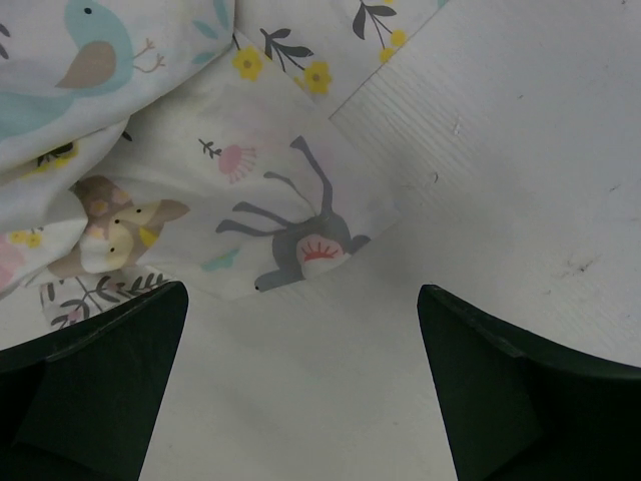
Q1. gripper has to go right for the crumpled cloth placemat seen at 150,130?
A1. No

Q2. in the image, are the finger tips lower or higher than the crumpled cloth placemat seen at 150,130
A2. Lower

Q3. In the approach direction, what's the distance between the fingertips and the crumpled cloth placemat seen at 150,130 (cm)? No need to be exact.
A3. Approximately 9 cm

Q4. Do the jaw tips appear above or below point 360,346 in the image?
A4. Above

